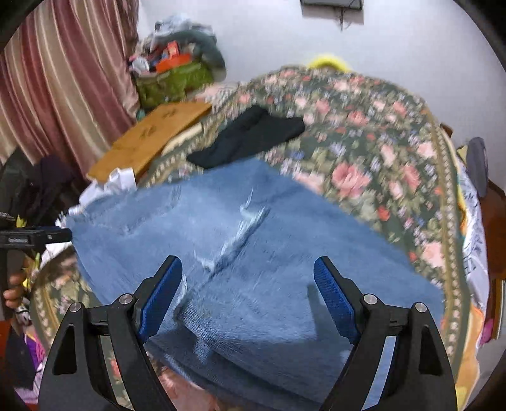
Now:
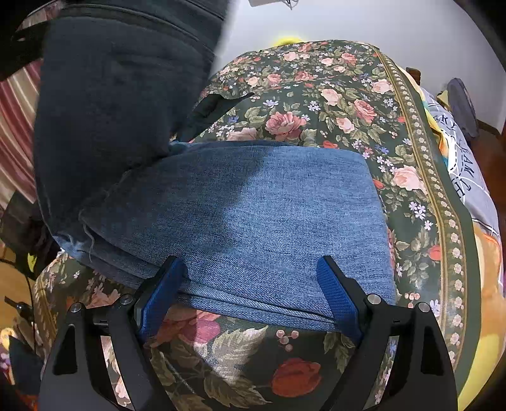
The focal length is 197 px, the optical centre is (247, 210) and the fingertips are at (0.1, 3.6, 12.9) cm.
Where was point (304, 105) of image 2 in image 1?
[367, 161]
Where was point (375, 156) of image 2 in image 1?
[413, 226]
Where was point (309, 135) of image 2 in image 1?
[369, 198]
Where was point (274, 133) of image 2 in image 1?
[339, 188]
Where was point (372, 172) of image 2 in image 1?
[409, 245]
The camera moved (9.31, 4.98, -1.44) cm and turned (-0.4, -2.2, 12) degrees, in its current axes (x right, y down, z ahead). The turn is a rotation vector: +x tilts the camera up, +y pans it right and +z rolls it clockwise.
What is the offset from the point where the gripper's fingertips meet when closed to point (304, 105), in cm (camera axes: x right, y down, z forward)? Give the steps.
In image 1: (367, 161)
Lens distortion: too large to triangulate
Depth by eye ≈ 27.7 cm
Right of the camera ≈ 9.1 cm
Down from the camera ≈ -16.9 cm
From the fingertips = (right, down, depth) - fingertips = (9.1, -16.9, 27.7) - (0.1, 3.6, 12.9) = (9.0, -20.5, 14.8) cm
Would closing now pinch that exact spot? no
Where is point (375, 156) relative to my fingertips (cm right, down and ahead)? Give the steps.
In image 1: (413, 226)
Lens distortion: too large to triangulate
Depth by eye ≈ 24.2 cm
Right of the camera ≈ 19.3 cm
Down from the camera ≈ -8.2 cm
From the fingertips = (right, down, depth) - fingertips = (19.3, -8.2, 24.2) - (0.1, 3.6, 12.9) = (19.2, -11.8, 11.3) cm
Would closing now pinch that exact spot? no
